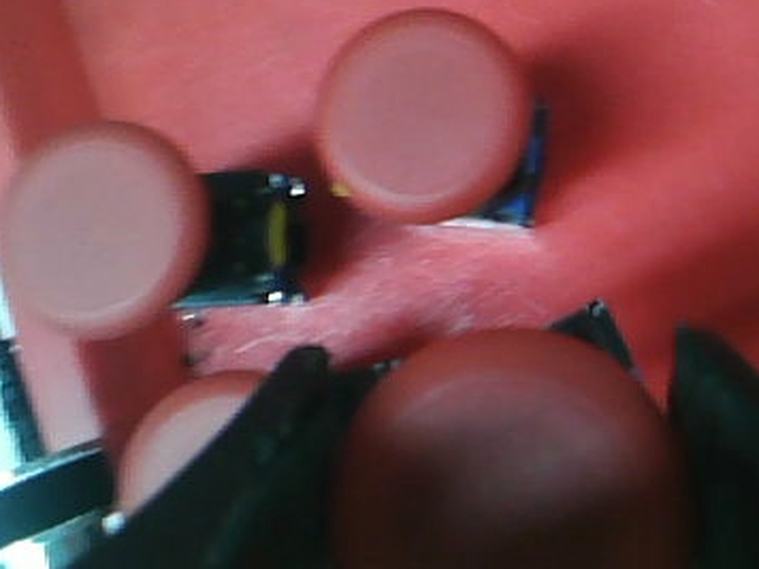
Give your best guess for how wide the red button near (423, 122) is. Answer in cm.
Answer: About 4 centimetres.
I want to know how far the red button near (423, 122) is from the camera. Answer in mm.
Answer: About 182 millimetres.
